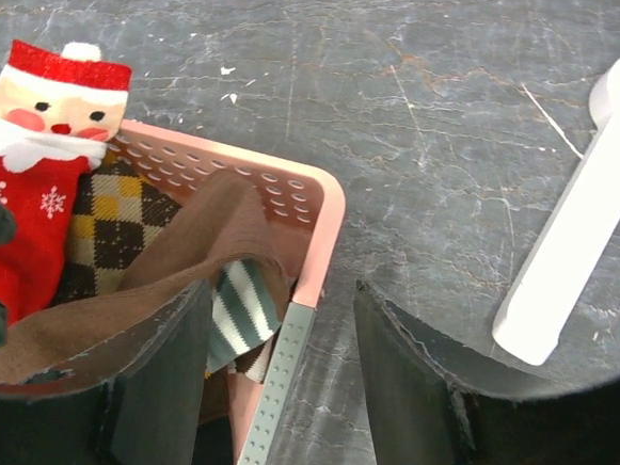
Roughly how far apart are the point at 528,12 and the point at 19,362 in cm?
38.1

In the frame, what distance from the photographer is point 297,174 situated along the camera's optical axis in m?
0.23

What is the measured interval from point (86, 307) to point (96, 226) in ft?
0.19

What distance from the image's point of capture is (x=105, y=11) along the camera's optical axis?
0.38m

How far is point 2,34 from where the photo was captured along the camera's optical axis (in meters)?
0.38

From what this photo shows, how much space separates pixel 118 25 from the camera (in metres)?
0.37

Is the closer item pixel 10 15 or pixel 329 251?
pixel 329 251

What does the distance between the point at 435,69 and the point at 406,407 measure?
0.30m

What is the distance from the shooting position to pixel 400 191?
1.009 ft

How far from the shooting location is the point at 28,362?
0.17 metres

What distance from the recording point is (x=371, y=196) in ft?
1.01

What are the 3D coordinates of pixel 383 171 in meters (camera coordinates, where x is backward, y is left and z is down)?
(-0.313, -0.049, -0.041)

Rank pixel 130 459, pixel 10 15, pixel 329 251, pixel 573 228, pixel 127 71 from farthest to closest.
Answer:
pixel 10 15 > pixel 573 228 > pixel 127 71 > pixel 329 251 > pixel 130 459

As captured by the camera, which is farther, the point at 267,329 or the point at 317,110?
the point at 317,110

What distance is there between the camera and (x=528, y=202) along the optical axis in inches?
11.74

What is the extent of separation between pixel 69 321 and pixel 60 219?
6.0 cm

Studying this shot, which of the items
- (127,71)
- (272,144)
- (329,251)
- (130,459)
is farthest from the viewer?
(272,144)

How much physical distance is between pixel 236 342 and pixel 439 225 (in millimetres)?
153

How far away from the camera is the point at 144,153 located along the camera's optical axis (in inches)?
10.40

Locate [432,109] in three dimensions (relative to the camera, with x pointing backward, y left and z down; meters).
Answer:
(-0.323, -0.084, -0.085)

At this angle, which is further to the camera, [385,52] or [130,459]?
[385,52]

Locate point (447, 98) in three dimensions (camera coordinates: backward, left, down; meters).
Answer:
(-0.325, -0.095, -0.093)

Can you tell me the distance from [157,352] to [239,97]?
28.3 cm
